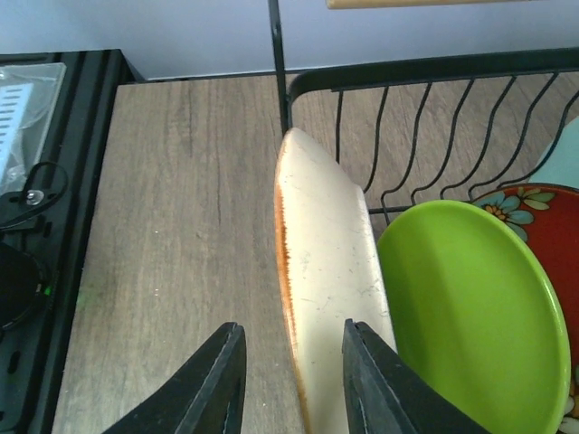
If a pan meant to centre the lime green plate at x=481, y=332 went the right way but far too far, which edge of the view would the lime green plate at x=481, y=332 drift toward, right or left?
left
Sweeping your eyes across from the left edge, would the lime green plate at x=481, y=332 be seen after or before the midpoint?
after
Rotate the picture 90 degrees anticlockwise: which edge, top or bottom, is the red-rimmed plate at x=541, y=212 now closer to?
top
